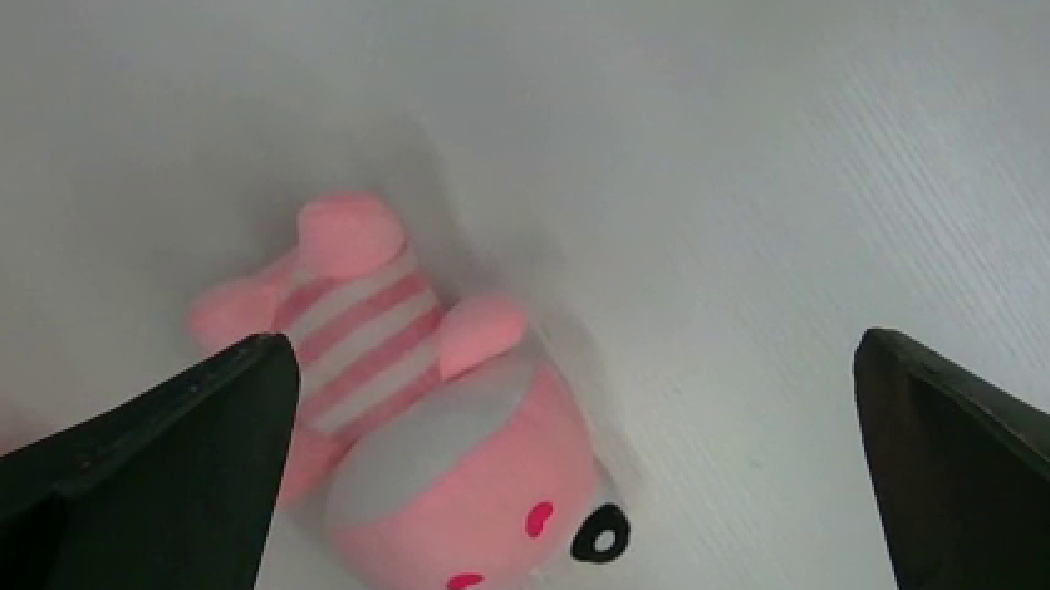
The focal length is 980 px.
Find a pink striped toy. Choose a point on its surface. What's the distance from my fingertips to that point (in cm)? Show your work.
Where the fingertips would meet: at (571, 359), depth ≈ 14.9 cm
Pink striped toy: at (448, 443), depth ≈ 38.6 cm
Ahead = object depth - fingertip depth = 38.6 - 14.9 = 23.7 cm
Right of the fingertips ≈ -4.7 cm
Down from the fingertips ≈ 6.3 cm
Straight-line distance = sqrt(ahead^2 + right^2 + down^2) = sqrt(23.7^2 + (-4.7)^2 + 6.3^2) = 25.0 cm
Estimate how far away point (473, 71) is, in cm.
46.4
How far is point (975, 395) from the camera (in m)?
0.11
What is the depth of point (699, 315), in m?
0.47
